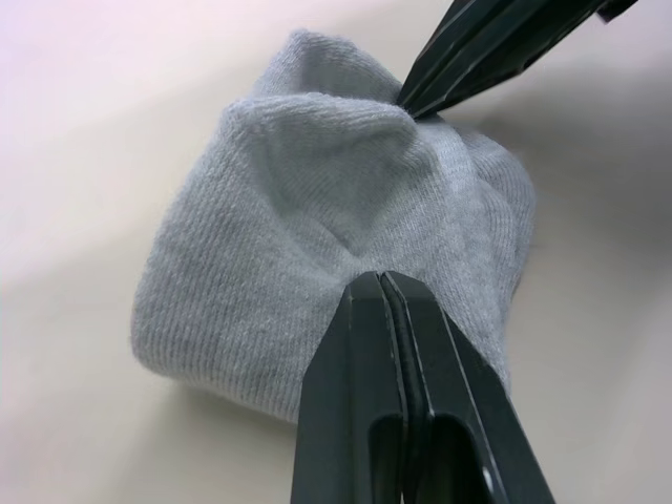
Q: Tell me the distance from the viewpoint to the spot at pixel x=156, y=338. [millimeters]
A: 76 millimeters
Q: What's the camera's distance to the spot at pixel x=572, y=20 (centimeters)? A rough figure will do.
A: 11 centimeters
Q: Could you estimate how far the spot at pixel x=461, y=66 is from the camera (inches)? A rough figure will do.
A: 5 inches
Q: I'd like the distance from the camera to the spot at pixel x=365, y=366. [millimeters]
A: 62 millimeters
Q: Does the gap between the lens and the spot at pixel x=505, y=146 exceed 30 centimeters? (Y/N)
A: N
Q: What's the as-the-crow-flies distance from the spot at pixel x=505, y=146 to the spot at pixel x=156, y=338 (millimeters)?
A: 130 millimeters
